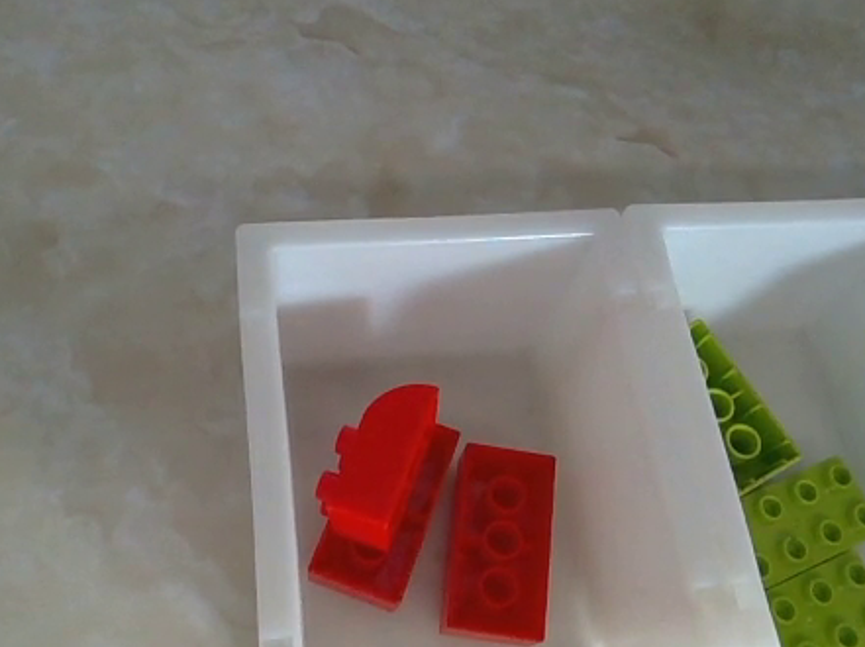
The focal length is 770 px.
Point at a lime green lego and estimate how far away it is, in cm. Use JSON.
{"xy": [832, 614], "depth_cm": 26.1}
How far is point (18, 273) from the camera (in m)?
0.303
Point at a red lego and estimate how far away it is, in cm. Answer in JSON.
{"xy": [507, 487], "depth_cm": 26.6}
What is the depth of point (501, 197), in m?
0.340
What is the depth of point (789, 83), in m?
0.384
